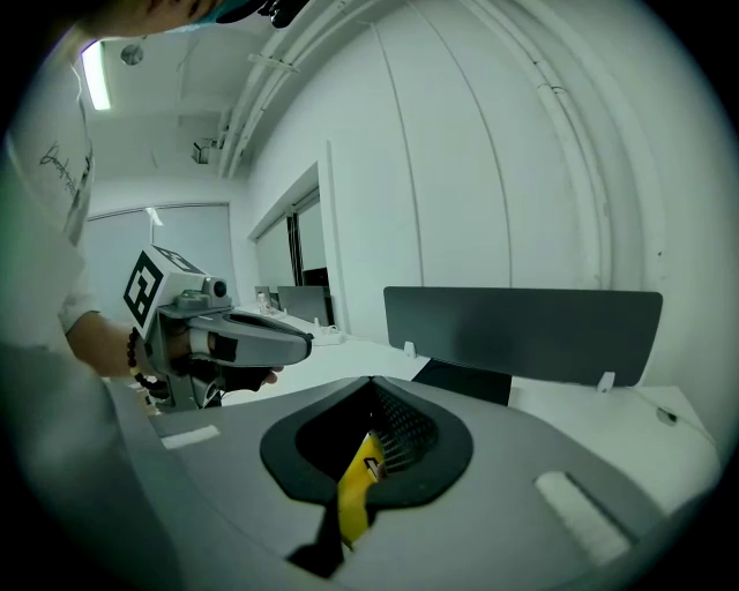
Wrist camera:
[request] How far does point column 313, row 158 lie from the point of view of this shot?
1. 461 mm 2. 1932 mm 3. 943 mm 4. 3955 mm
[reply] 3.
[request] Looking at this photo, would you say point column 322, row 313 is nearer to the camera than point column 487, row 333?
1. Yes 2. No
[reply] 2.
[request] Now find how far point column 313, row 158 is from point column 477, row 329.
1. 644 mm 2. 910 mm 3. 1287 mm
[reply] 3.
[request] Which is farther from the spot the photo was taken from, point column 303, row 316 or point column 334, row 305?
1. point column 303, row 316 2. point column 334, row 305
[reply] 1.
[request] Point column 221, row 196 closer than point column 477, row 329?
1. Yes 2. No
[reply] 2.
